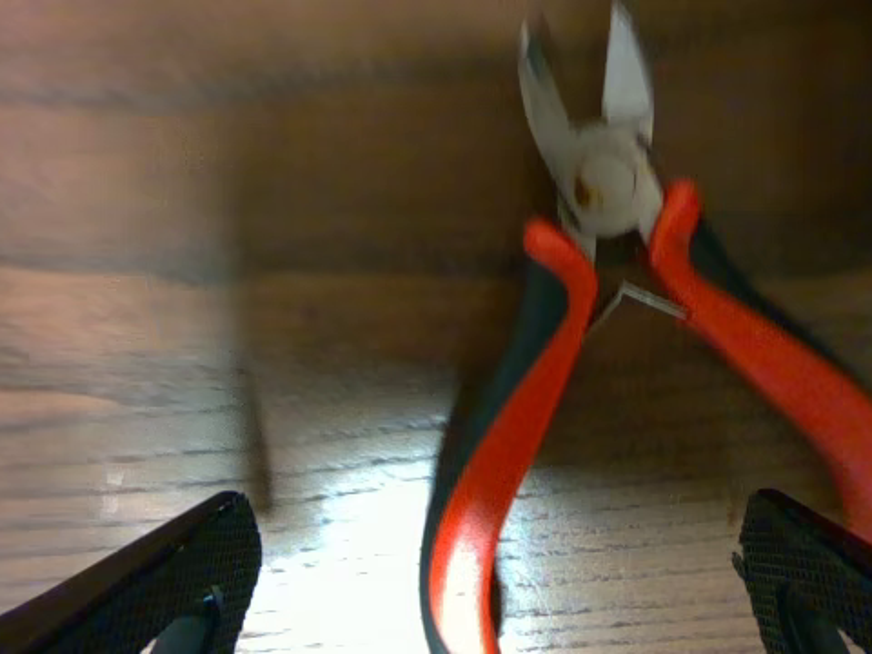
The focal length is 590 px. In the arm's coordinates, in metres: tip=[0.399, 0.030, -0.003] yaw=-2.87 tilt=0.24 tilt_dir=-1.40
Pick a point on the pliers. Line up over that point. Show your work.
Pliers: at (616, 200)
Where the gripper would land: (487, 541)
Gap right in the image ≈ 0.018 m
Gap up in the image ≈ 0.054 m
Image right, in the arm's axes = (cos(yaw), sin(yaw)) = (cos(-2.87), sin(-2.87)) = (-0.963, -0.268)
Image up, in the arm's axes = (-sin(yaw), cos(yaw)) = (0.268, -0.963)
Move = gap right × image right + gap up × image up = 0.018 × (-0.963, -0.268) + 0.054 × (0.268, -0.963) = (-0.003, -0.057) m
Target = tip + move = (0.399, 0.030) + (-0.003, -0.057) = (0.396, -0.027) m
Length of the move = √((-0.003)² + (-0.057)²) = 0.057 m
Lined up before moving (within 0.02 m)? 0.057 ≥ 0.02, so no
